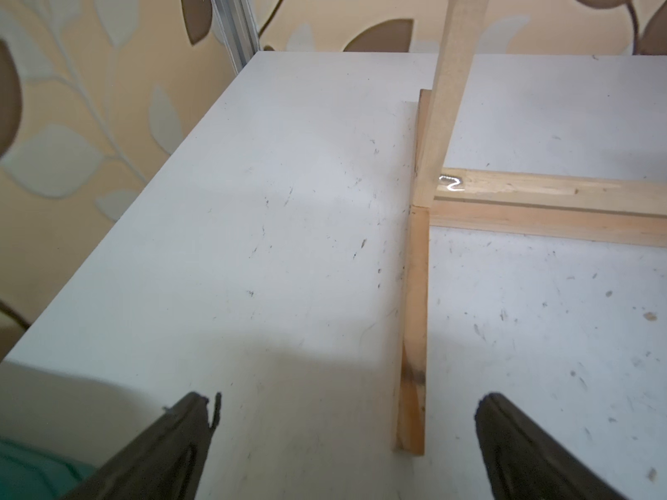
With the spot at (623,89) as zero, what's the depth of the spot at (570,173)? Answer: I'd say -5.5 cm.
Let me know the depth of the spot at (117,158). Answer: It's roughly 28.0 cm from the lens.
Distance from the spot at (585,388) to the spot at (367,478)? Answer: Around 11.5 cm.
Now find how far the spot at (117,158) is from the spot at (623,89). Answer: ~51.1 cm
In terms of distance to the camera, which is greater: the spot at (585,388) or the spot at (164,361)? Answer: I'd go with the spot at (164,361).
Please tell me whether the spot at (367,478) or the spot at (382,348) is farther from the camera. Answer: Probably the spot at (382,348).
